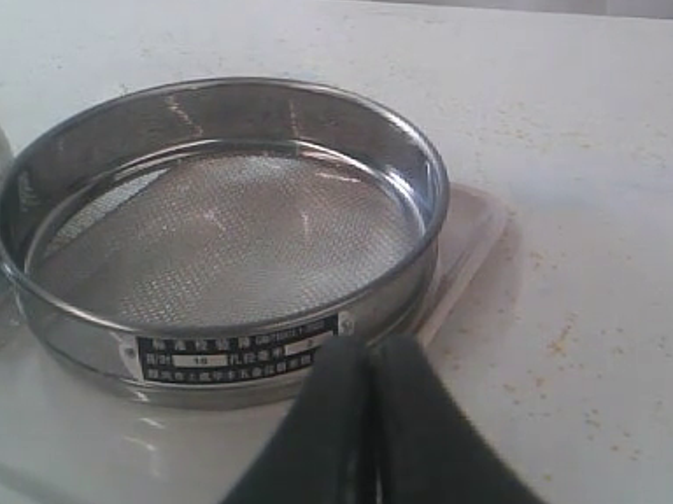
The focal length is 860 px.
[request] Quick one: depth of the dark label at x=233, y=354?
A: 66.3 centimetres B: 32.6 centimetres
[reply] B
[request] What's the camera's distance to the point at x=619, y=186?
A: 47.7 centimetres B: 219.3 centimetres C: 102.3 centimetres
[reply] A
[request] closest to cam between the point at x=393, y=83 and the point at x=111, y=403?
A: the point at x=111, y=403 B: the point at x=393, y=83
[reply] A
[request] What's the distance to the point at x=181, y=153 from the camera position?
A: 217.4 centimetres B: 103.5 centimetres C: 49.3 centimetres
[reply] C
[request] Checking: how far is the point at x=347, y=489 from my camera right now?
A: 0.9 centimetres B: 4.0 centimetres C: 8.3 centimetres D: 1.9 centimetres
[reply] C
